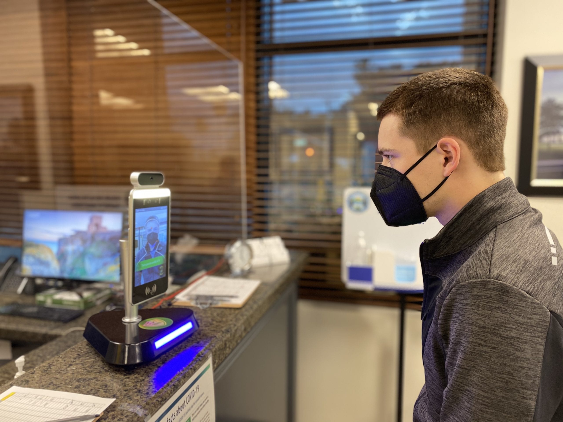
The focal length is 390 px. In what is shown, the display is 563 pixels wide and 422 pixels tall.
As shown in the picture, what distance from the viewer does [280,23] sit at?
255cm

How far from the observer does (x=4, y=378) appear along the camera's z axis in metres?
1.24

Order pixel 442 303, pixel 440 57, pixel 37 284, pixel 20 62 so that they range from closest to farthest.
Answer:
pixel 442 303, pixel 20 62, pixel 37 284, pixel 440 57

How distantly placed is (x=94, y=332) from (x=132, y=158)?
43.0 inches

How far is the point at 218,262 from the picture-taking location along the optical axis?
208 centimetres

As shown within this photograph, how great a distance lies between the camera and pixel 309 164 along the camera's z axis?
256 cm

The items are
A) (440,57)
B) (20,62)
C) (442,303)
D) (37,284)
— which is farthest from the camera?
(440,57)

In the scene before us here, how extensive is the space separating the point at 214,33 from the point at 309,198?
1.26 meters

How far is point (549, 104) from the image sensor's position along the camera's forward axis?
2039mm

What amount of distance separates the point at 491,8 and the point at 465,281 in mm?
2152

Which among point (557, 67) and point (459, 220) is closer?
point (459, 220)

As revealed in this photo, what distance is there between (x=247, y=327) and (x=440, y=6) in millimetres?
2169

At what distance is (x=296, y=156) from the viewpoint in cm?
257

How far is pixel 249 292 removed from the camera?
58.7 inches

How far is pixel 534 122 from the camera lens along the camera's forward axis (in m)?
2.06

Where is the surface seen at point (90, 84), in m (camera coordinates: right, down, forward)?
(-0.81, -0.54, 1.65)

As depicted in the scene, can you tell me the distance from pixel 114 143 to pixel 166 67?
1.54 feet

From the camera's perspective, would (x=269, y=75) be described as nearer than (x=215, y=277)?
No

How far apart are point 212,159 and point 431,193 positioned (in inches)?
62.9

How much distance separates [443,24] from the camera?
229 cm

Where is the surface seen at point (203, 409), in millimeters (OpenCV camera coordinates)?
(-202, 517, 1007)

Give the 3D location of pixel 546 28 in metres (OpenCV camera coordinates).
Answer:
(1.38, -0.95, 2.01)

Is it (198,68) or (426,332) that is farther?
(198,68)
